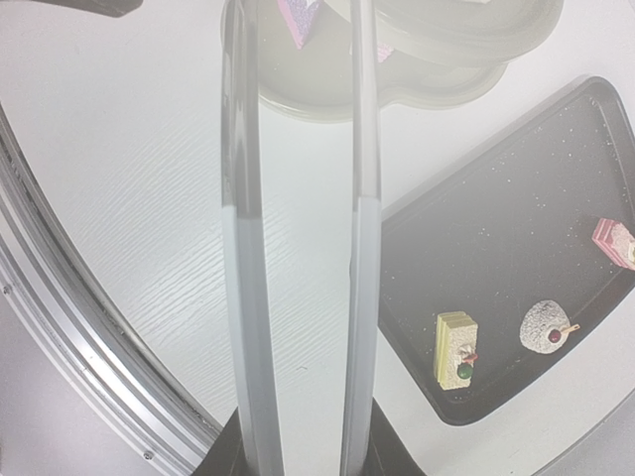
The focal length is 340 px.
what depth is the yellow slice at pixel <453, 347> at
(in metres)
~0.263 meters

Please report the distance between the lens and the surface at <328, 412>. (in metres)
~0.311 meters

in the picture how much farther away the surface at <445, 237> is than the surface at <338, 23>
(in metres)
~0.041 meters

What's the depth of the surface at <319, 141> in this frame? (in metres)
~0.261 meters

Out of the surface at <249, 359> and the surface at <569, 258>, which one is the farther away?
The surface at <569, 258>

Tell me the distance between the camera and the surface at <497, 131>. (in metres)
~0.262 meters

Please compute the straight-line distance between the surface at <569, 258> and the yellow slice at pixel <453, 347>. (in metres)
~0.166 meters

